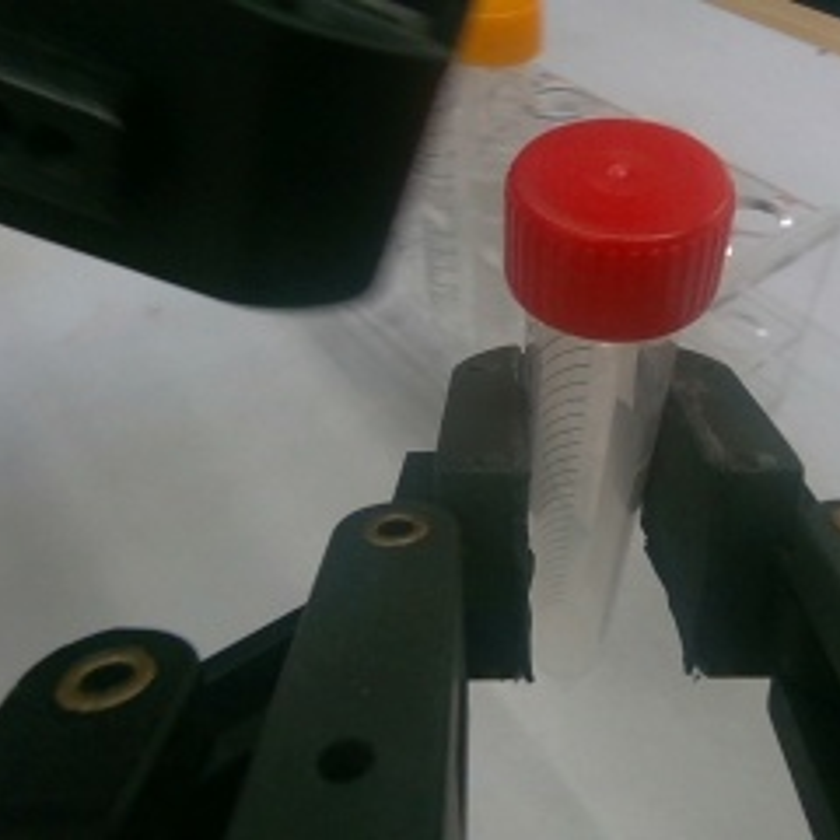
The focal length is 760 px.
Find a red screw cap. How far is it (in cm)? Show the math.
Pixel: (617, 183)
Opposite edges: (614, 341), (624, 121)
Size in the image = √((624 - 614)² + (341 - 121)²) = 220 px
Physical size ≈ 2.0 cm
Depth = focal length × physical size / size in the image = 760 × 2.0 / 220 = 6.9 cm
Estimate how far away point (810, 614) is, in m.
0.071
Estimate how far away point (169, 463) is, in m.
0.230
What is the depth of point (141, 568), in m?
0.205
